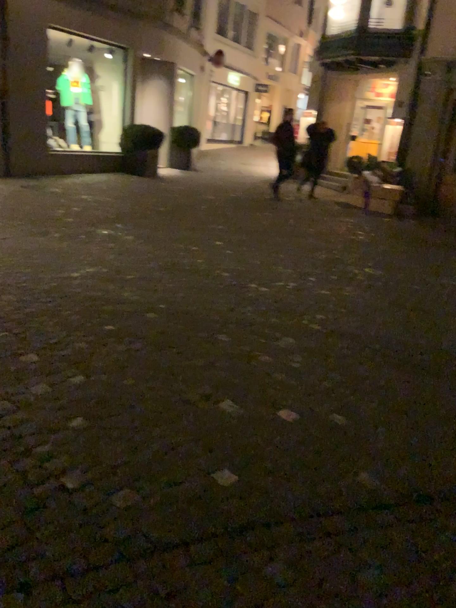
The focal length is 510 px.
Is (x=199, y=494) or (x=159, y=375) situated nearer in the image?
(x=199, y=494)

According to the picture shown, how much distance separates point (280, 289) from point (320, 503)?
8.82 feet

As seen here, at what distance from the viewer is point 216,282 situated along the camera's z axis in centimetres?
457

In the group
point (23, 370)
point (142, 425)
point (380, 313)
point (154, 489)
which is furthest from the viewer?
point (380, 313)

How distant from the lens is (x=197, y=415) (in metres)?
2.50

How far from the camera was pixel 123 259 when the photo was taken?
4.92m

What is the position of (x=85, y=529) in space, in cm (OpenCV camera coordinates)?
(-49, 80, 175)

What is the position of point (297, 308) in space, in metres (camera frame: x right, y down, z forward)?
(0.57, 0.09, 4.15)

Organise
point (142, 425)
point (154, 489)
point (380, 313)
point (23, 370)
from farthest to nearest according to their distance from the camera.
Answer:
point (380, 313), point (23, 370), point (142, 425), point (154, 489)

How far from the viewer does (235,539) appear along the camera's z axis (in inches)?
70.4

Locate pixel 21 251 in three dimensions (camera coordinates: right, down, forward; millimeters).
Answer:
(-1934, -428, 4754)

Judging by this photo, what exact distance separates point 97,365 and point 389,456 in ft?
5.28

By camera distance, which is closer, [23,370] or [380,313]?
[23,370]

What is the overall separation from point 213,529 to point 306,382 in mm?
1306

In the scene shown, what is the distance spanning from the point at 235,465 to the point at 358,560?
0.63 metres

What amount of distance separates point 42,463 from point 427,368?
2489mm

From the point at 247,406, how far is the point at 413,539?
3.33 feet

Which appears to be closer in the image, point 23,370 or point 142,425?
point 142,425

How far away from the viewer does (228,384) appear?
2.83 m

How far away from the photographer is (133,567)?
64.3 inches

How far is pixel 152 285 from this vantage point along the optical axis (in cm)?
430

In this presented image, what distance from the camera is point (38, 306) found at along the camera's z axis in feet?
11.7

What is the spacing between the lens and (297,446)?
2.37 m
